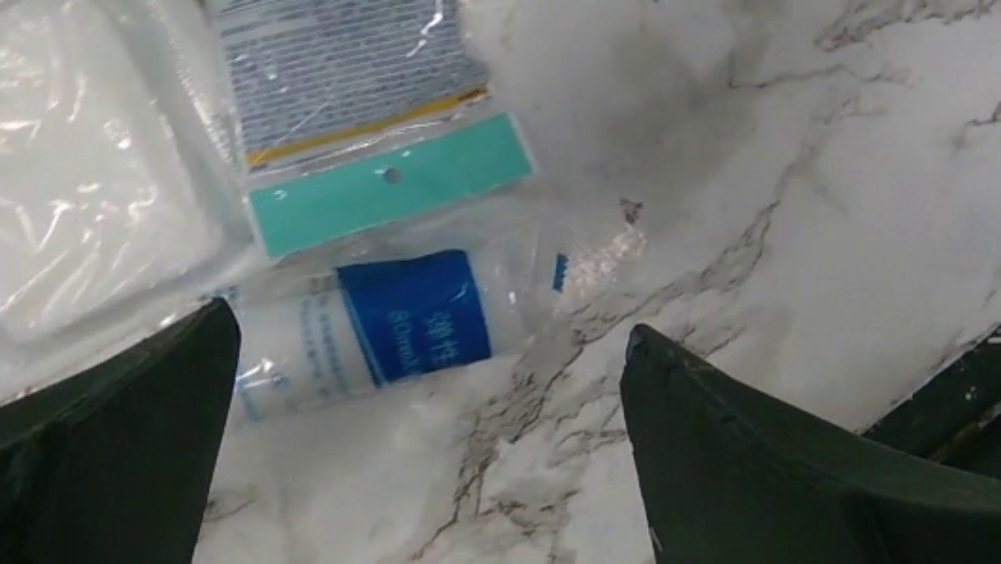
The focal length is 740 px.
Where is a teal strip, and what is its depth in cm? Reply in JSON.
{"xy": [402, 183], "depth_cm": 20.5}
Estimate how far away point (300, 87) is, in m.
0.198
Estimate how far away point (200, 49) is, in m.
0.192
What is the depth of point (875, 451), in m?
0.084
